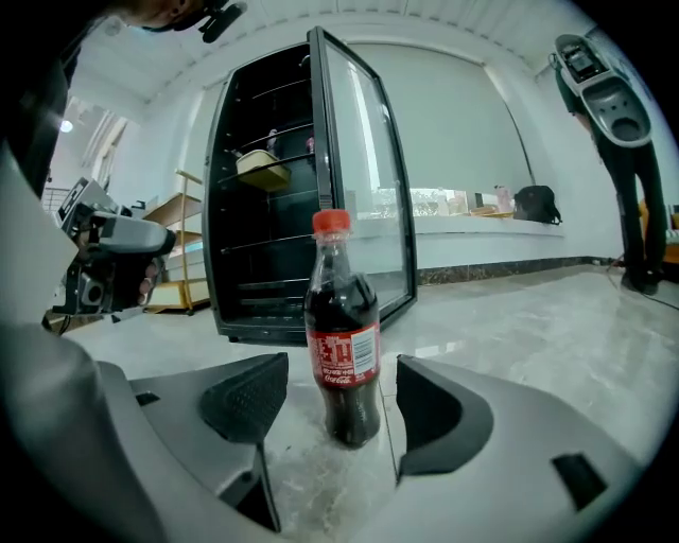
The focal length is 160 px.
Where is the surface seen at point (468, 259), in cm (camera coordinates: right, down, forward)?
(76.2, -8.7, 80.7)

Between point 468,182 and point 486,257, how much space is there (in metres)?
0.606

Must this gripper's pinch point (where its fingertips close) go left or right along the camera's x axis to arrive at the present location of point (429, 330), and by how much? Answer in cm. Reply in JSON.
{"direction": "right", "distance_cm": 24.1}

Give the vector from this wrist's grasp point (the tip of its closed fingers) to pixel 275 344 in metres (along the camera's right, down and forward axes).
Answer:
(-0.161, 0.128, 0.269)

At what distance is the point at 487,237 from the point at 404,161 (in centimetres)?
75.4

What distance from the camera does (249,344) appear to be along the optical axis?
384mm

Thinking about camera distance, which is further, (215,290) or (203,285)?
(203,285)

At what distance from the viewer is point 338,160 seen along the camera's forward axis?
0.292 meters

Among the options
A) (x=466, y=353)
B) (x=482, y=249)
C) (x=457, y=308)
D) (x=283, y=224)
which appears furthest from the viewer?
(x=482, y=249)

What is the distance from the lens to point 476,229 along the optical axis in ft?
2.534

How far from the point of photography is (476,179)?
3.019ft

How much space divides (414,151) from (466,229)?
0.672m

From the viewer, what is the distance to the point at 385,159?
0.466 m

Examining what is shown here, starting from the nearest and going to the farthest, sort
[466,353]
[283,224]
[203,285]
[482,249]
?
1. [466,353]
2. [283,224]
3. [482,249]
4. [203,285]

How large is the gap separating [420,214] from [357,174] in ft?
2.806

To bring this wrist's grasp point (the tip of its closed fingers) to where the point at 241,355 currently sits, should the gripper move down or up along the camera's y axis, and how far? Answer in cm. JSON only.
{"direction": "down", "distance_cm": 14.5}

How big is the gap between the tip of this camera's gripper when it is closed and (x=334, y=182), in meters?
0.293

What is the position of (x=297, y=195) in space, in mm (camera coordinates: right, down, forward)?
(-183, -333, 629)

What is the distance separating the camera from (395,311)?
422 mm

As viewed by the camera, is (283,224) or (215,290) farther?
(283,224)

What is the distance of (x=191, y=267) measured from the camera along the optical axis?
0.996 meters

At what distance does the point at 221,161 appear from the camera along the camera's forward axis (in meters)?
0.365

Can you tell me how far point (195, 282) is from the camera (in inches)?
38.04

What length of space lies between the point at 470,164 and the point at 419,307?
1274mm

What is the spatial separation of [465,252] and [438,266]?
0.653ft

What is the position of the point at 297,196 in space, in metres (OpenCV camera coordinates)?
(-0.183, -0.328, 0.630)

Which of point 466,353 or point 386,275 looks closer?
point 466,353
